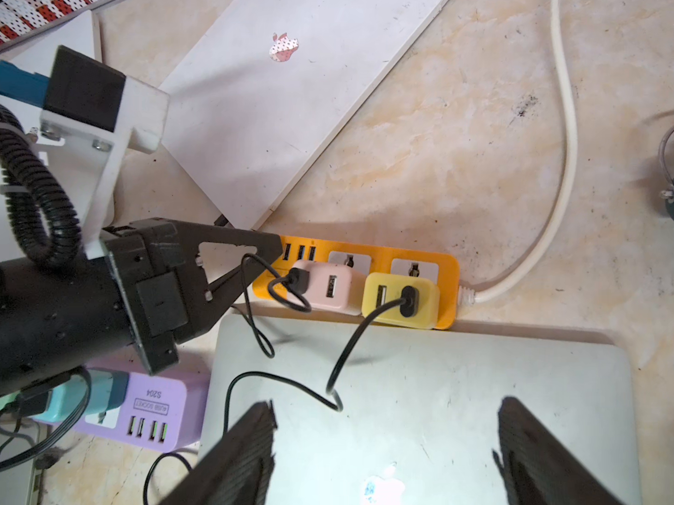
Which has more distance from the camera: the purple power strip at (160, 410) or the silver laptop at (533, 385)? the purple power strip
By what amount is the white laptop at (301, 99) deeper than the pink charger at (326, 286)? approx. 0.119 m
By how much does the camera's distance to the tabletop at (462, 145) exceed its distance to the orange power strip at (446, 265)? approx. 0.046 m
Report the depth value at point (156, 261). approx. 0.173 m
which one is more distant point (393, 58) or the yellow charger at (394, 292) point (393, 58)
